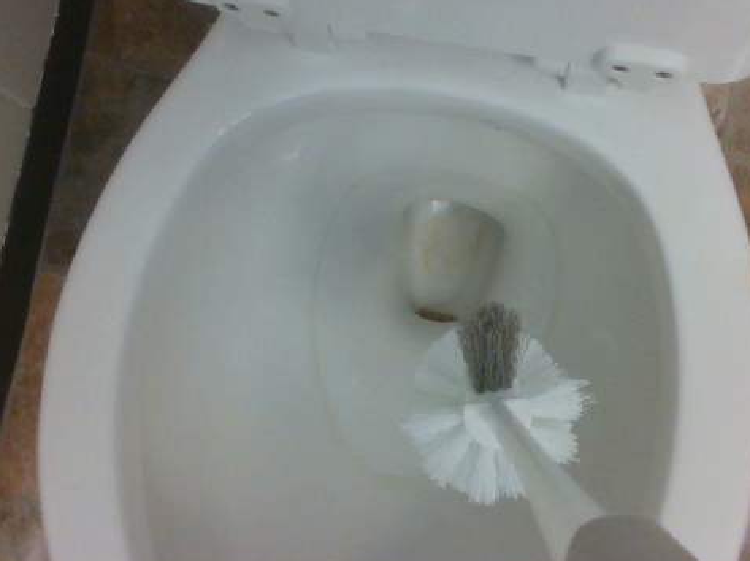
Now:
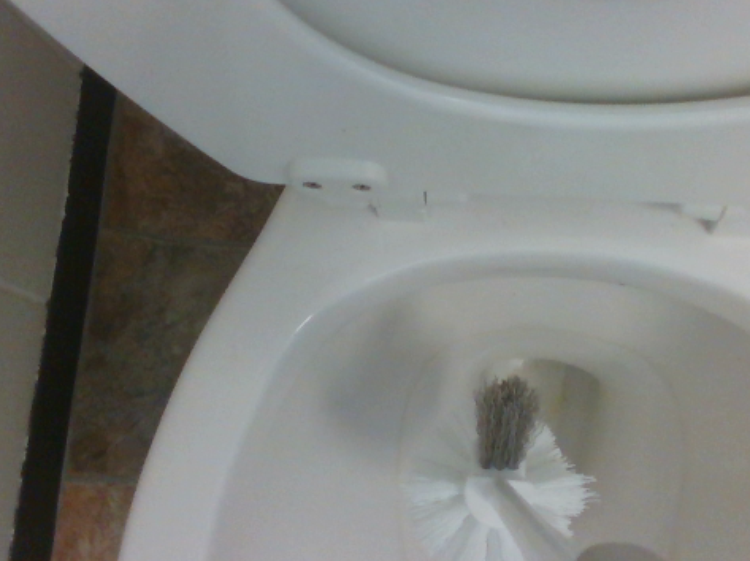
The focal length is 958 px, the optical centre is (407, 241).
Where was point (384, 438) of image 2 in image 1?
[302, 246]
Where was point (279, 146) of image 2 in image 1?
out of view
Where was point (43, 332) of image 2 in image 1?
[27, 135]
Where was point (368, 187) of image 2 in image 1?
[277, 14]
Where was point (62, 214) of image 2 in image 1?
[52, 32]
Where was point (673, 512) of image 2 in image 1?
[536, 334]
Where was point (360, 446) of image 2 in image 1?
[279, 248]
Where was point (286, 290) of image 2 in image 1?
[213, 98]
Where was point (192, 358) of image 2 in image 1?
[132, 145]
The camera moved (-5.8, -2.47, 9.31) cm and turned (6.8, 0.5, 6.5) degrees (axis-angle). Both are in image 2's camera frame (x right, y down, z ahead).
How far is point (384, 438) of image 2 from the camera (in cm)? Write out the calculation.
In image 1: (302, 246)
Lens distortion: small
Without the rotation = (302, 246) rotated by (-6.8, -0.5, -6.5) degrees = (300, 373)
Parallax in x = 300 - 384 = -84 px
Pixels from centre = 300 - 407 = -107 px
Depth = (focal length × move right - pixels from centre × move ahead) / parallax = (958 × (-5.8) - (-107) × 9.31) / (-84) = (-5556.4 - (-996.17)) / (-84) = -4560.23 / (-84) = 54.3 cm
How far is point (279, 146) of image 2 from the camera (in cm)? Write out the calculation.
In image 1: out of view, so can't triangulate
Depth by eye ≈ 35.0 cm
